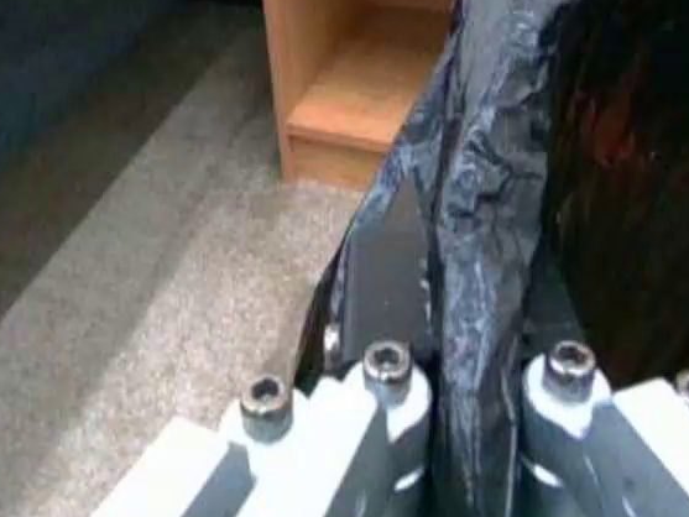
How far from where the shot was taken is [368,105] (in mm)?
784

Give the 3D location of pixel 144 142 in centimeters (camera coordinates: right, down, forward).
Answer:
(-28.9, -12.6, 88.6)

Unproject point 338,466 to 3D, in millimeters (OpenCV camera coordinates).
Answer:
(-1, 19, 76)

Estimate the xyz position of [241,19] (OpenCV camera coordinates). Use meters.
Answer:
(-0.190, -0.335, 1.122)

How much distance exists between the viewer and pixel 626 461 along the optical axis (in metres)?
0.076

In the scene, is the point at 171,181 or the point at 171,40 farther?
the point at 171,40

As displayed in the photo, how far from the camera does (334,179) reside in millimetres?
796

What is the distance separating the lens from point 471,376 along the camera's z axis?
0.091m

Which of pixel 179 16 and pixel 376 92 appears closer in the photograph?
pixel 376 92

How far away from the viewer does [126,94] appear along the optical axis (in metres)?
0.971

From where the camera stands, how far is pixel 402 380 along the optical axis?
9.1 cm

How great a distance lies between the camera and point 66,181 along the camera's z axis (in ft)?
2.760

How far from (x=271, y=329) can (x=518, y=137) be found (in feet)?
1.882

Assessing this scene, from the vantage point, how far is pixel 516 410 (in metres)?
0.091

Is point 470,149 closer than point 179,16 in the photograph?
Yes

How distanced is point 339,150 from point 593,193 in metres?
0.608

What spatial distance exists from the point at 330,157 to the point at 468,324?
0.701m

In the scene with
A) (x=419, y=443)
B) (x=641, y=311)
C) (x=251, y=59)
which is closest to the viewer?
(x=419, y=443)

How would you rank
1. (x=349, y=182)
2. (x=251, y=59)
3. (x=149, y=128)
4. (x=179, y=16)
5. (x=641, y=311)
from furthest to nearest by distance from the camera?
(x=179, y=16)
(x=251, y=59)
(x=149, y=128)
(x=349, y=182)
(x=641, y=311)

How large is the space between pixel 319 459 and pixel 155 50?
42.30 inches

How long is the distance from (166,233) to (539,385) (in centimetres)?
71.8

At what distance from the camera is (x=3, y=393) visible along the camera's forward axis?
2.066ft

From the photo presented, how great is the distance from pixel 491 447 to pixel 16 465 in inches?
23.54
